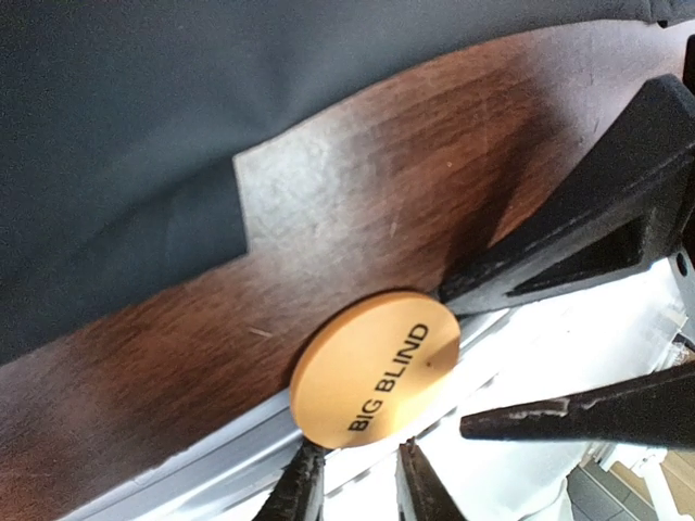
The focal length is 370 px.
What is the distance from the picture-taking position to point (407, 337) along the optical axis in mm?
84

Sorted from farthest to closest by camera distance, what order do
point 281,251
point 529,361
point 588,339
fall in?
1. point 588,339
2. point 529,361
3. point 281,251

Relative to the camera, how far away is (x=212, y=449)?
7.9cm

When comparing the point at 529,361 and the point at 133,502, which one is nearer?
the point at 133,502

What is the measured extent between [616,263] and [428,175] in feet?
0.218

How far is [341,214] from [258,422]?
0.178 feet

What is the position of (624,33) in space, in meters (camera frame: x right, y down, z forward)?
(0.093, -0.083, 0.085)

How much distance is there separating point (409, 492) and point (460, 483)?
5.25 inches

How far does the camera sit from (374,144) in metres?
0.064

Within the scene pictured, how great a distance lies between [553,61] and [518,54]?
0.016 meters

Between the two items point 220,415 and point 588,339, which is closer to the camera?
point 220,415

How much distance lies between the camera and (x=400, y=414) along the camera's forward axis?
0.095 metres

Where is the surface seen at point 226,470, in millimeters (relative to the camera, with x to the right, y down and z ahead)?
(-34, 52, 82)

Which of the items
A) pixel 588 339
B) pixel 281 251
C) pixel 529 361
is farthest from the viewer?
pixel 588 339

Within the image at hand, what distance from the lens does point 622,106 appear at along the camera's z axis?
0.335 ft

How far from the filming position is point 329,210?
6.5cm

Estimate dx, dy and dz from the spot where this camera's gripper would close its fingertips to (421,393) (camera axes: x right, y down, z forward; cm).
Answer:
(1.7, -1.9, 0.2)

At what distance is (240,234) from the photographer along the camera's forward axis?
0.049 meters

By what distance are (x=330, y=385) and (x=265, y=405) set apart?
0.055 ft

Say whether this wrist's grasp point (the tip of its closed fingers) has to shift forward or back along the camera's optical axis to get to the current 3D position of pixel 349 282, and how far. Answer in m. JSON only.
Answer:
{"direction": "back", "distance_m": 0.018}

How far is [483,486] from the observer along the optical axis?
0.199 metres

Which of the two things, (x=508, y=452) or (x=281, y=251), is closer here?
(x=281, y=251)

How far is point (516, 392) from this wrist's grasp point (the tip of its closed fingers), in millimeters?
93

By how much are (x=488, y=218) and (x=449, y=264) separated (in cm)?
1.6

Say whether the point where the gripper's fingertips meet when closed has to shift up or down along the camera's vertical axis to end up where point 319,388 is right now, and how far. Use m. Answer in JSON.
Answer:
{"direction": "up", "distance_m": 0.027}

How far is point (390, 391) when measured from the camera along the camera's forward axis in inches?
3.51

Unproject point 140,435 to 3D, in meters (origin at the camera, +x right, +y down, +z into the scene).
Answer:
(-0.048, 0.037, 0.066)
